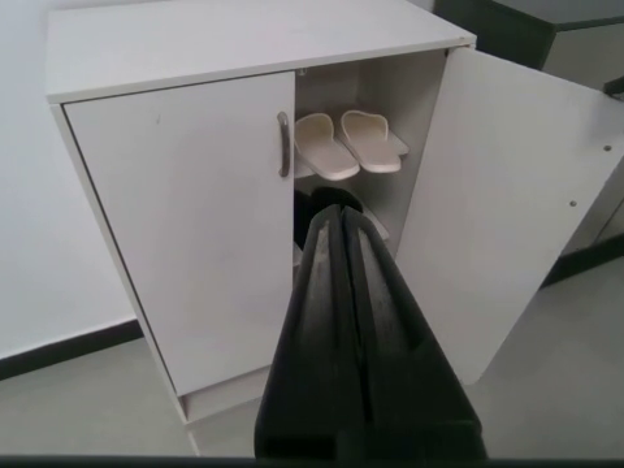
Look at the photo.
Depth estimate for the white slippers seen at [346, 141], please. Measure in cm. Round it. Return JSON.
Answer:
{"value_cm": 83}
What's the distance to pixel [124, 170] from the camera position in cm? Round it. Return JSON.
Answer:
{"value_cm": 54}
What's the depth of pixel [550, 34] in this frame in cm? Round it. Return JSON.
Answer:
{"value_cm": 77}
